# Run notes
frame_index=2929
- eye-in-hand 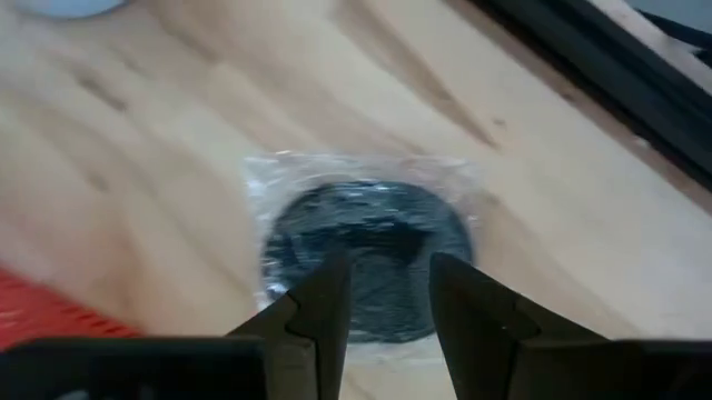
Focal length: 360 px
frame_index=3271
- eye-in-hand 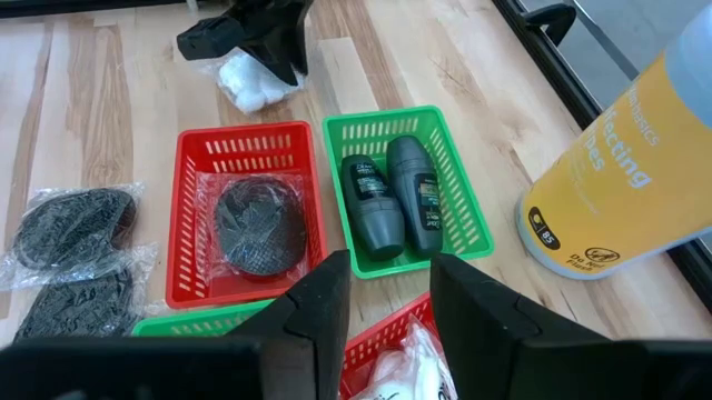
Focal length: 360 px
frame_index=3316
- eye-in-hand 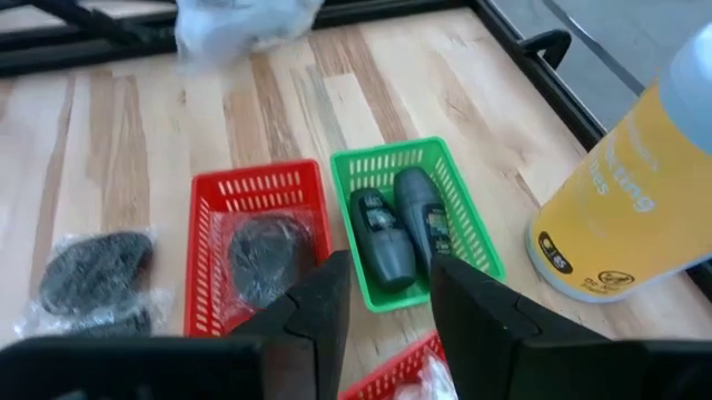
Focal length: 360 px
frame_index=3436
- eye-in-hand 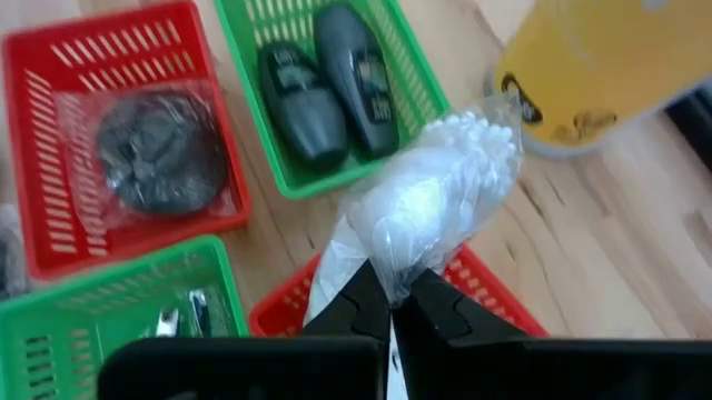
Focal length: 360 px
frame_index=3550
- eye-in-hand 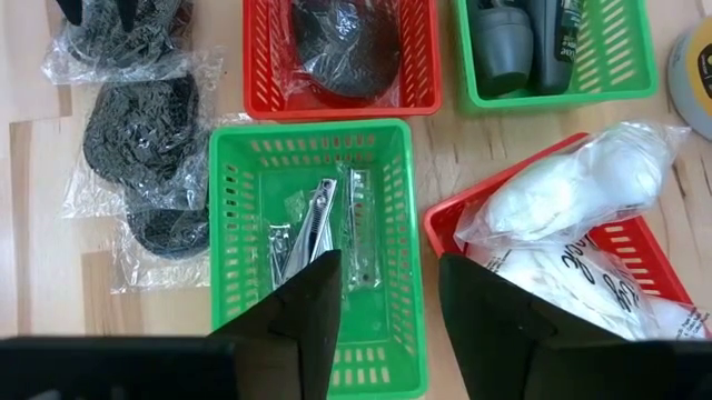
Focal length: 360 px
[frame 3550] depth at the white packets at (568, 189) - 16.8 cm
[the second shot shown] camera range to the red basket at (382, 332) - 24.9 cm
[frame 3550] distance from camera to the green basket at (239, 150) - 22.0 cm
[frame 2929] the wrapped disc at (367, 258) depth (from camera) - 16.6 cm
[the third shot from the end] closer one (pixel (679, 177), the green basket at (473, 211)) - pixel (679, 177)
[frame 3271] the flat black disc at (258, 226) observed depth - 30.5 cm
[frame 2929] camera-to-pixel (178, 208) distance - 17.8 cm
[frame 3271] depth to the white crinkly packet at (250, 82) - 38.0 cm
